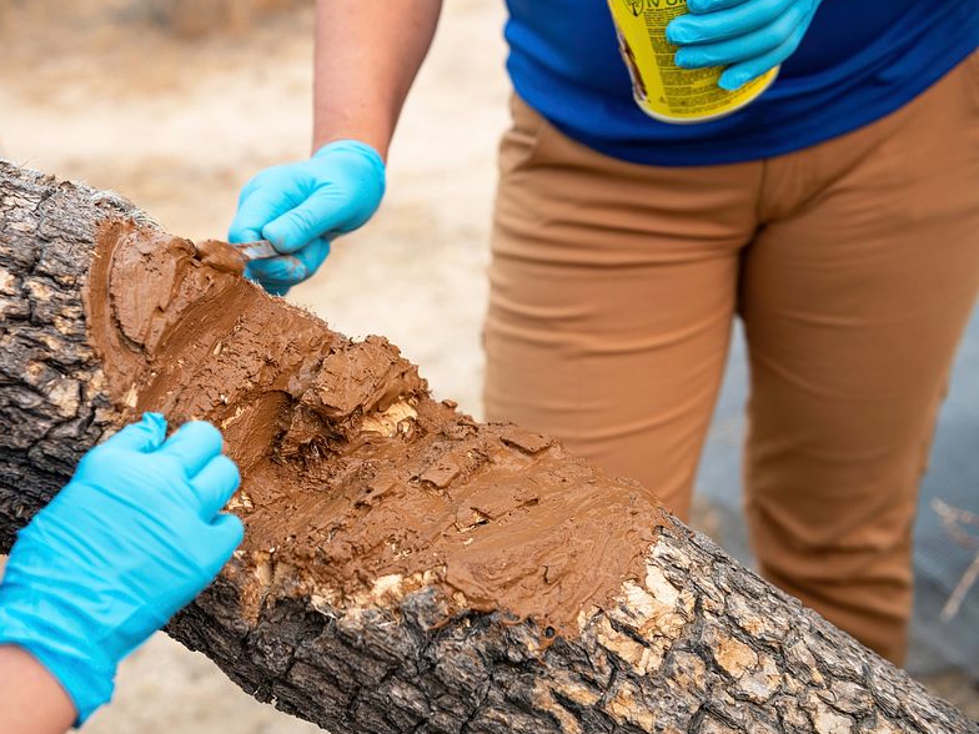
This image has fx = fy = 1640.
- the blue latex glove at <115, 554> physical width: 9.7 centimetres
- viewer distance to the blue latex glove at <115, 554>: 96.5 centimetres
